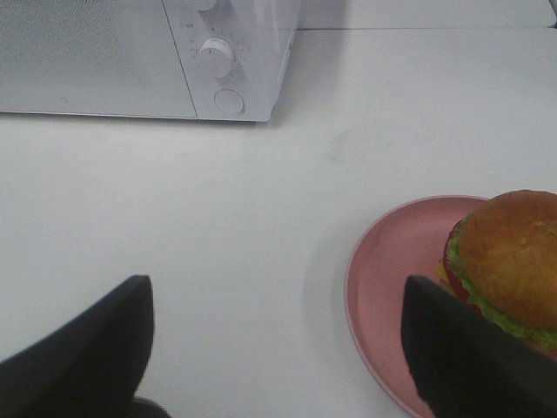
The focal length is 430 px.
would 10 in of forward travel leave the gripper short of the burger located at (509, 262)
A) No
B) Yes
A
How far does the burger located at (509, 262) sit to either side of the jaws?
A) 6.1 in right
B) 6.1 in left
A
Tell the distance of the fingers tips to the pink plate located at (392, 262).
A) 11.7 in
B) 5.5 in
A
